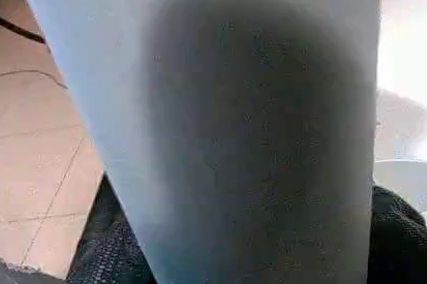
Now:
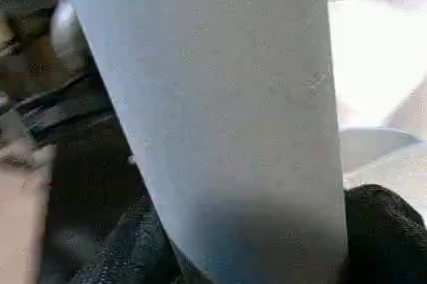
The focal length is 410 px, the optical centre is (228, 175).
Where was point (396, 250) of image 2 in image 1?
on the gripper
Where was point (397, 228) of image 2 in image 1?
on the gripper
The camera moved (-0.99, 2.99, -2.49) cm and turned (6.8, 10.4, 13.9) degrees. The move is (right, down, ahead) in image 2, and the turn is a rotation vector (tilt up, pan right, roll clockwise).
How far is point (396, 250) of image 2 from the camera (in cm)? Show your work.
In image 1: it moves with the camera, so can't triangulate
Depth ≈ 7.5 cm
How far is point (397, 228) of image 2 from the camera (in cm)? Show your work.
In image 1: it moves with the camera, so can't triangulate
Depth ≈ 8.0 cm
